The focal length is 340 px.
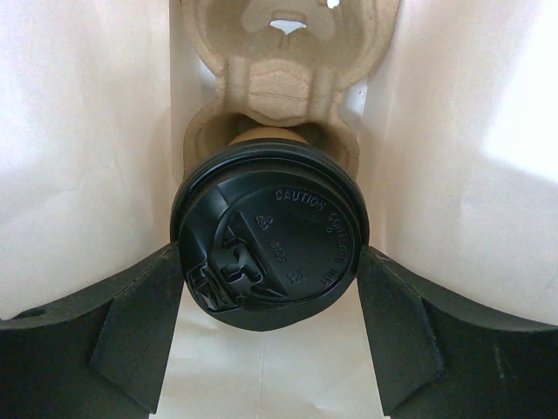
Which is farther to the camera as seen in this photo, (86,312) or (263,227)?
(263,227)

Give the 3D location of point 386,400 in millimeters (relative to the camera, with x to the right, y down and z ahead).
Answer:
(35, 61, 108)

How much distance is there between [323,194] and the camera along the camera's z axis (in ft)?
0.431

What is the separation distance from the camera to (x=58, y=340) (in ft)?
0.200

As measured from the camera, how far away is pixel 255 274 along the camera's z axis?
138 millimetres

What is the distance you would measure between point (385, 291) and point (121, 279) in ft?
0.265

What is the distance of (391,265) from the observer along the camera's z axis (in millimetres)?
114

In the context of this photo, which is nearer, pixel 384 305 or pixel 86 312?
pixel 86 312

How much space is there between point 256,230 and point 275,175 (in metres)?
0.023

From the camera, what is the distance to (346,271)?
138 millimetres

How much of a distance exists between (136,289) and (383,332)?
0.077 meters

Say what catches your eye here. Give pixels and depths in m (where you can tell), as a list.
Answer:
- takeout coffee (270, 234): 0.134 m
- moulded pulp carrier (288, 61)

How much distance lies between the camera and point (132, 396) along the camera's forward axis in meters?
0.093

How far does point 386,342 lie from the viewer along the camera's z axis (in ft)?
0.355

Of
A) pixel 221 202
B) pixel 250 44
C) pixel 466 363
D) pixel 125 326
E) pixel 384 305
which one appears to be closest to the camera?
pixel 466 363

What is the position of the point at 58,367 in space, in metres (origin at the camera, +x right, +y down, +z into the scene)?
(-0.039, 0.029, 0.061)

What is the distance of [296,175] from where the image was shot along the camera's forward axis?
129 mm
